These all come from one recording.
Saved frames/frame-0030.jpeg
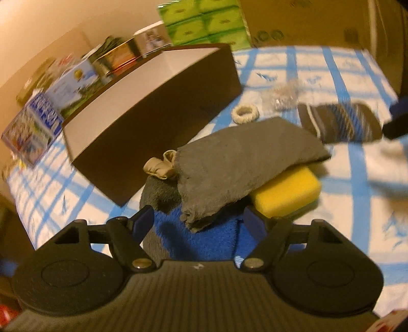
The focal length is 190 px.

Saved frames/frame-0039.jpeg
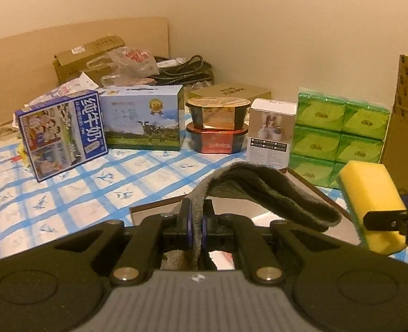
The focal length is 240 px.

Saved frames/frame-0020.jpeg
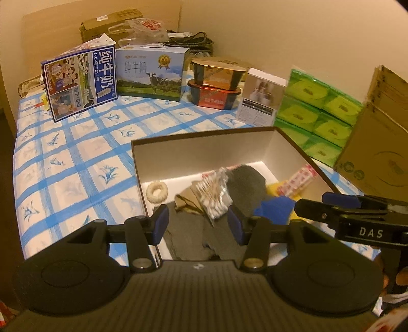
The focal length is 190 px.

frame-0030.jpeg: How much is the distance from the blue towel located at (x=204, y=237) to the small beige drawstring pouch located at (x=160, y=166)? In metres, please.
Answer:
Approx. 0.094 metres.
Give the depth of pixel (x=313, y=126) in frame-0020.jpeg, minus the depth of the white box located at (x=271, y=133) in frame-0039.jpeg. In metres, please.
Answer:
-0.161 metres.
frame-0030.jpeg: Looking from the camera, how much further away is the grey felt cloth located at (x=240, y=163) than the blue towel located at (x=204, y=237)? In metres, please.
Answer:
Approx. 0.028 metres.
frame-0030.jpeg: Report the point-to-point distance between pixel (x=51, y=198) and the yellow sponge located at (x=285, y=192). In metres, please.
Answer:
Approx. 0.530 metres.
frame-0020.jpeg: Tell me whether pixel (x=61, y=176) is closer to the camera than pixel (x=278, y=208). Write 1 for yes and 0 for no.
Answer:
0
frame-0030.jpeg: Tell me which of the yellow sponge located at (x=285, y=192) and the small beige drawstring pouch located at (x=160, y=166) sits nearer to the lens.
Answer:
The yellow sponge.
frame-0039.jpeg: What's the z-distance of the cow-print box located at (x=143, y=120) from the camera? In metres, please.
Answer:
Approx. 0.777 metres.
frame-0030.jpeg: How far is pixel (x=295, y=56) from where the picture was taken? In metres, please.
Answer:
Approx. 0.427 metres.
